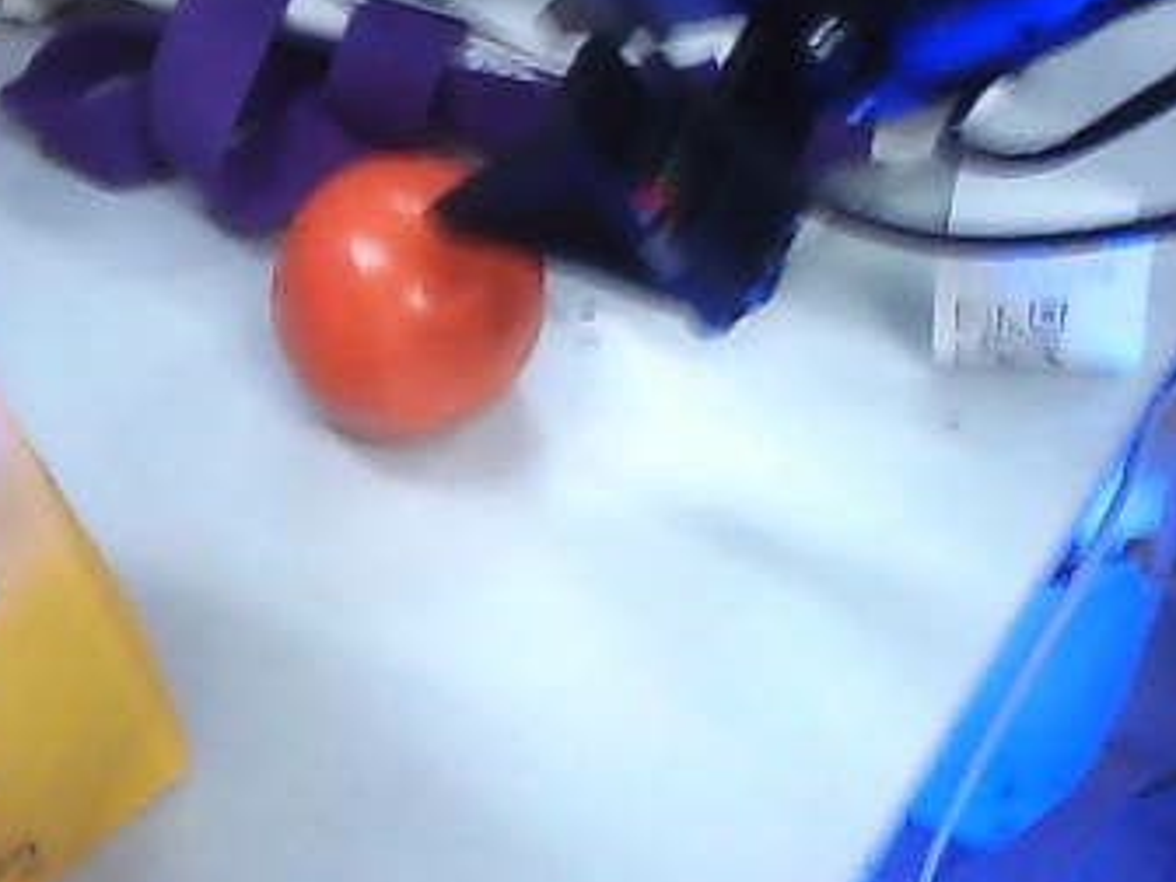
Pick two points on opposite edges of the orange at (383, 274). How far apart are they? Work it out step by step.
True size ≈ 7.7 cm
Edges: (315, 188), (488, 408)
Size in the image = √((488 − 315)² + (408 − 188)²) = 280 px
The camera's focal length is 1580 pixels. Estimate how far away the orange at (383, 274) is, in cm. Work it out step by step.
Distance = focal length × true size ÷ size in the image = 1580 × 7.7 ÷ 280 = 43.5 cm
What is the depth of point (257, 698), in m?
0.42
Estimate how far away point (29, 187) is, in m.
0.54
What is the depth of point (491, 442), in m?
0.47
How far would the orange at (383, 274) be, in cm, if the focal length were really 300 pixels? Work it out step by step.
Distance = focal length × true size ÷ size in the image = 300 × 7.7 ÷ 280 = 8.2 cm
